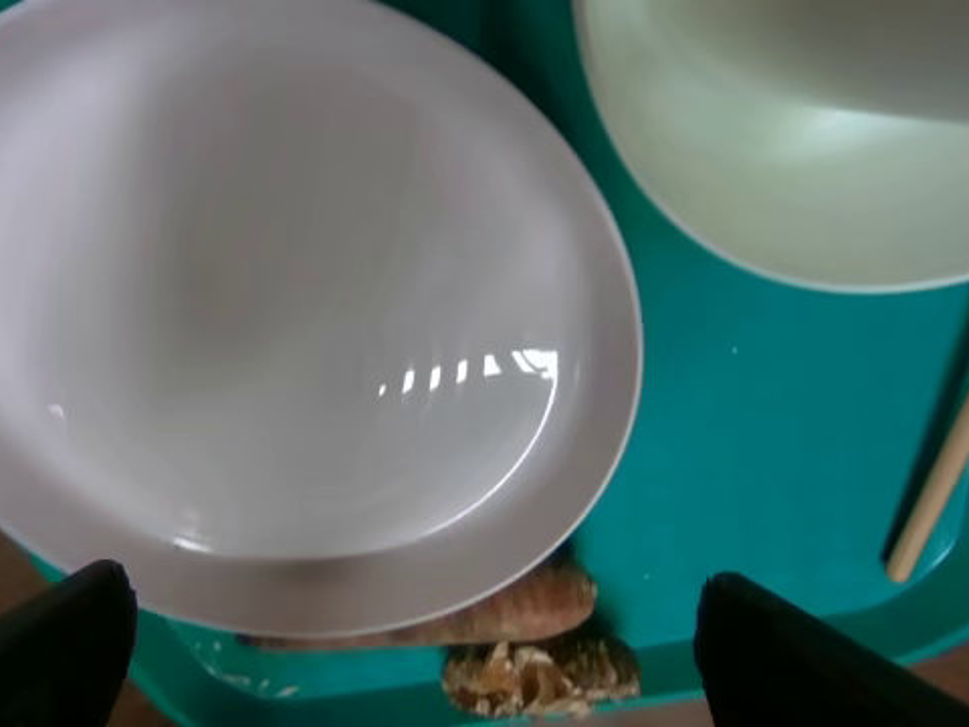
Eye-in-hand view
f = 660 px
1. What lateral correction lines the TCP up with the teal tray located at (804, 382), in m?
0.11 right
2. In the wrist camera image, what side-to-side and up-down translation aligns the tool tip with the white plate located at (247, 291), in m?
0.04 left, 0.02 up
3. Still short of the teal tray after the jaws advance 0.04 m straight ahead? Write 1 for yes and 0 for no.
1
